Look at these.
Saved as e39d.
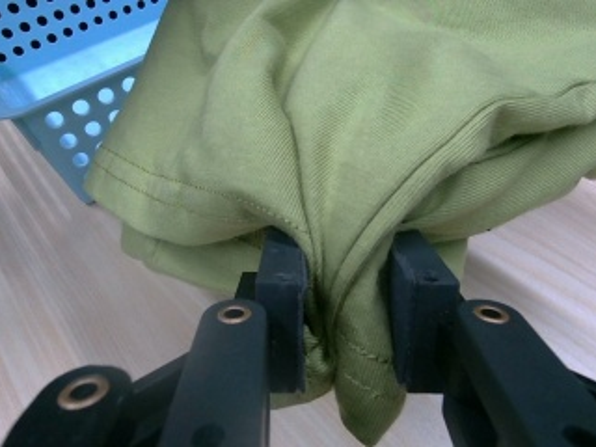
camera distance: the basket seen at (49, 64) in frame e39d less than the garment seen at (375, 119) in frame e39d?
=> No.
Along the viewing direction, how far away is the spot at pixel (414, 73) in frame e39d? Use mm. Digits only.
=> 100
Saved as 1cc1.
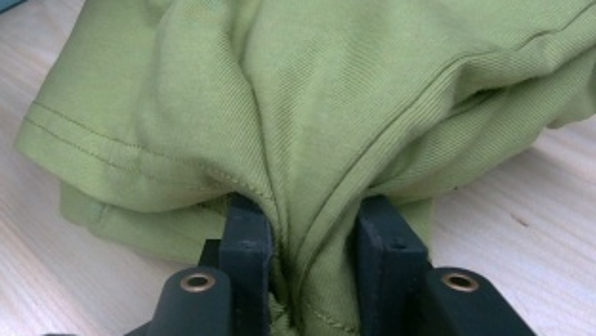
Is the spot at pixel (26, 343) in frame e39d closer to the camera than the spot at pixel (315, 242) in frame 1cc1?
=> No.
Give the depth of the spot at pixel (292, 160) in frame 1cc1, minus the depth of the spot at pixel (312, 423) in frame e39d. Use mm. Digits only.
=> -100
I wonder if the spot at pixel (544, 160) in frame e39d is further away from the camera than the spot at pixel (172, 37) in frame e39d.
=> No.
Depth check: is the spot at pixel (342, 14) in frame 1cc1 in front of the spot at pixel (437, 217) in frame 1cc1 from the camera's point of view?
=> Yes.
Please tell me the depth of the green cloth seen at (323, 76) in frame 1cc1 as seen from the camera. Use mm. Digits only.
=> 96
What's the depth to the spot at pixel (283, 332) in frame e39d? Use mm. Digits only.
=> 75
